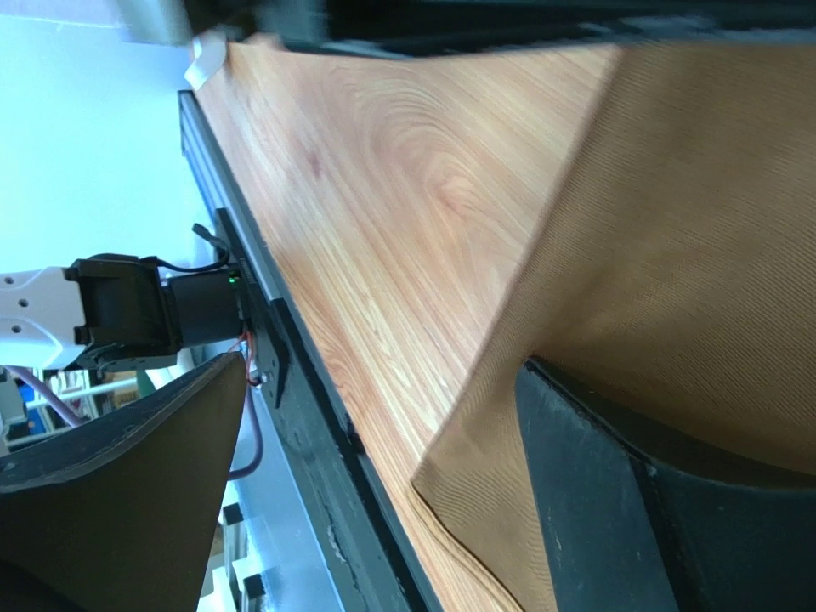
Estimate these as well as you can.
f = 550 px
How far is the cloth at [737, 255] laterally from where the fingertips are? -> 7.0 cm right, roughly.
